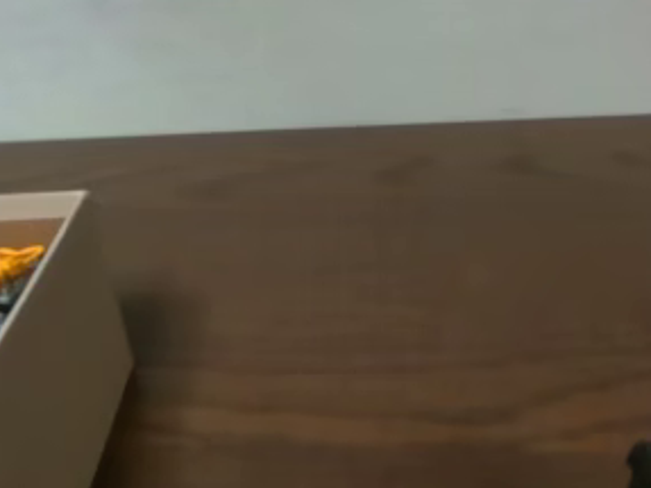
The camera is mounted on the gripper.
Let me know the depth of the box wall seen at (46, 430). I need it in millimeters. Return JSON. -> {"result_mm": 274}
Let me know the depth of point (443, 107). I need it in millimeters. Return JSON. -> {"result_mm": 609}
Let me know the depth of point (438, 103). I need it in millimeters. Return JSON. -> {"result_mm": 608}
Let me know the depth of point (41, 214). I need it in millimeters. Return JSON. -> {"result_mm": 328}
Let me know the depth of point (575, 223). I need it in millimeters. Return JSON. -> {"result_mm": 467}
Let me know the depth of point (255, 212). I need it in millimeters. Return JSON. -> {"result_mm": 508}
